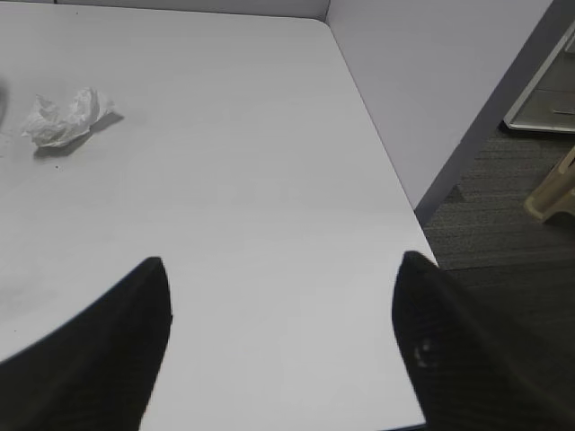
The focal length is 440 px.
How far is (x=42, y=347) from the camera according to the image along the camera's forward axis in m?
0.076

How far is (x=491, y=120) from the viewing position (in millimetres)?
367

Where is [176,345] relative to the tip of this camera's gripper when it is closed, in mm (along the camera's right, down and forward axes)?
(-84, 85, 213)

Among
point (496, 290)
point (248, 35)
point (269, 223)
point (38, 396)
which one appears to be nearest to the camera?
point (38, 396)

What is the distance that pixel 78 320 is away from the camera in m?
0.086

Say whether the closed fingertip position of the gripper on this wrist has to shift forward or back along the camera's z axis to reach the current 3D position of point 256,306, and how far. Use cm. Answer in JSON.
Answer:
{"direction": "forward", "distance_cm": 24.3}

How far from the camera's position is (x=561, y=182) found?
131.5cm

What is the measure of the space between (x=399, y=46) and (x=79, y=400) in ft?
1.546

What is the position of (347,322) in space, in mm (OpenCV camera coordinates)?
(48, 103, 368)

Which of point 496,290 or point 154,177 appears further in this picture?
point 496,290

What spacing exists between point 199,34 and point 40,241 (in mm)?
356

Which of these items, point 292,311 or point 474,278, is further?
point 474,278

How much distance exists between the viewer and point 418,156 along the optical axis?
0.447 metres

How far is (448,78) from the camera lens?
0.392 metres

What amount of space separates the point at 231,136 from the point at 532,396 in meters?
0.446

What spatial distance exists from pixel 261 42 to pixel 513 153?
4.102 ft

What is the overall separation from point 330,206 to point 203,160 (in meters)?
0.140

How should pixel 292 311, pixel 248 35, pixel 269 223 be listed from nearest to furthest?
pixel 292 311 < pixel 269 223 < pixel 248 35

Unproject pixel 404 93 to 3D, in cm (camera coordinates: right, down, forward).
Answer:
(12.1, -11.1, 46.5)

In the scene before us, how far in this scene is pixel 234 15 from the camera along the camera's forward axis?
0.644 metres

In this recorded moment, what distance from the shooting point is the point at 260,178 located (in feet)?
1.489

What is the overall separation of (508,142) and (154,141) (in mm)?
1467

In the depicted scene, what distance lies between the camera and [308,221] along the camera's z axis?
0.429 meters

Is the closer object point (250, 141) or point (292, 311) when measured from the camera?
point (292, 311)

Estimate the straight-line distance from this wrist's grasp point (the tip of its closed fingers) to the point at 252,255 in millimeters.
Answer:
276

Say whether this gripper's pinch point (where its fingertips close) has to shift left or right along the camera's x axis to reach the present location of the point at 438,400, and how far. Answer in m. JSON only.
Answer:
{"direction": "right", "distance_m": 0.033}

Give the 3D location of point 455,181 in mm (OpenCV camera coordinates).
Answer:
(160, -17, 428)
